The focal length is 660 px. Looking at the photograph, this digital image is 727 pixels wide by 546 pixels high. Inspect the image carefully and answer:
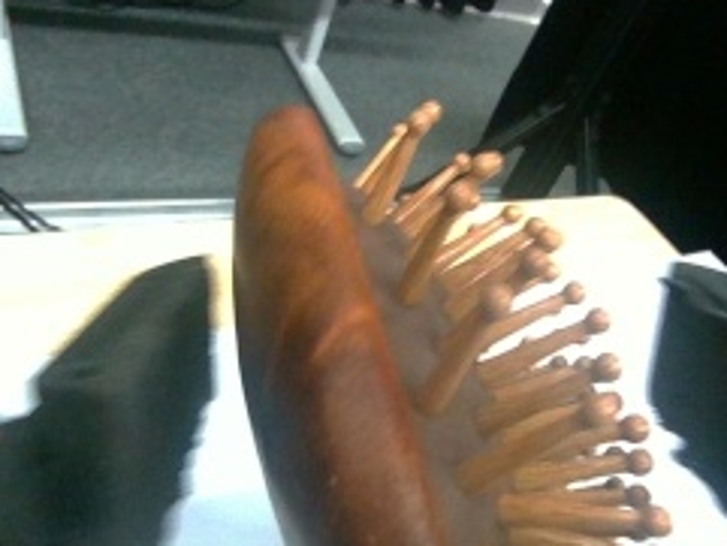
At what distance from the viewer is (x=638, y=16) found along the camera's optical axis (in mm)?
1283

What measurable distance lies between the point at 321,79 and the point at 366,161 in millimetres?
290

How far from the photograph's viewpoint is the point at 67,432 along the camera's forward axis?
0.067 meters

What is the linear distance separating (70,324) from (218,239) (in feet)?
0.357

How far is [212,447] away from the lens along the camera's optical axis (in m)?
0.284

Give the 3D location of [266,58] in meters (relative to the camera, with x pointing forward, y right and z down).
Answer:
(1.784, -0.261, -0.580)

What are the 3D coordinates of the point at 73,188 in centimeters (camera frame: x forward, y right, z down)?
(124.3, -54.5, -15.9)

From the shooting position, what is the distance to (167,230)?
0.391 metres

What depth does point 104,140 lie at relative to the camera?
135.8 cm

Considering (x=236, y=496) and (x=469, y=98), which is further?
(x=469, y=98)

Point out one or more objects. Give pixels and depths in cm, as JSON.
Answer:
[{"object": "brush", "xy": [369, 417], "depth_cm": 5.5}]

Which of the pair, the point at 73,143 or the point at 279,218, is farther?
the point at 73,143

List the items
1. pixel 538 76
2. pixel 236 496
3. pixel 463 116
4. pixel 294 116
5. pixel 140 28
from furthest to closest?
pixel 463 116 > pixel 140 28 > pixel 538 76 > pixel 236 496 > pixel 294 116

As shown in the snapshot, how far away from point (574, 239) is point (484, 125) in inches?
57.16

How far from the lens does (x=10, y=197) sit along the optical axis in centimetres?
117.5

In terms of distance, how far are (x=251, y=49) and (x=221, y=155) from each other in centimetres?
49.6

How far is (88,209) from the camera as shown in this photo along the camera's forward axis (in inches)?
47.89

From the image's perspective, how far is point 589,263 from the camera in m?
0.507
